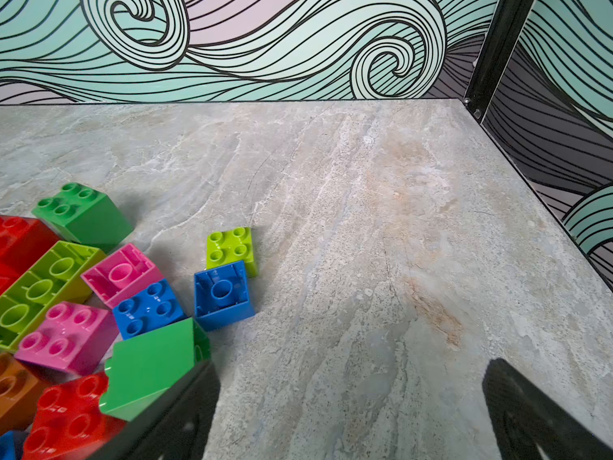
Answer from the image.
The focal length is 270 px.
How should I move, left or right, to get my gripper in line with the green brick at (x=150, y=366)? Relative to the gripper, the green brick at (x=150, y=366) is on the left.
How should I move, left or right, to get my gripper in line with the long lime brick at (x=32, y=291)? Relative to the gripper, the long lime brick at (x=32, y=291) is on the left.
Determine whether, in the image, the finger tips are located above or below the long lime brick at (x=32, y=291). The finger tips appear below the long lime brick at (x=32, y=291) in the image.
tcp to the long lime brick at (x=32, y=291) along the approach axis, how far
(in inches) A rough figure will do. Along the tool axis, the long lime brick at (x=32, y=291) sits beyond the tool tip by 3 in.
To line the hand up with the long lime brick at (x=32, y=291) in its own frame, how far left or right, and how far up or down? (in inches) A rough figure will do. In gripper coordinates, pointing the fingers straight at the long lime brick at (x=32, y=291) calls for a shift of 8 in to the left and 1 in down.
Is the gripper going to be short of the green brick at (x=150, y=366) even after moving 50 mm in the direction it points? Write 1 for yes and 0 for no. 0
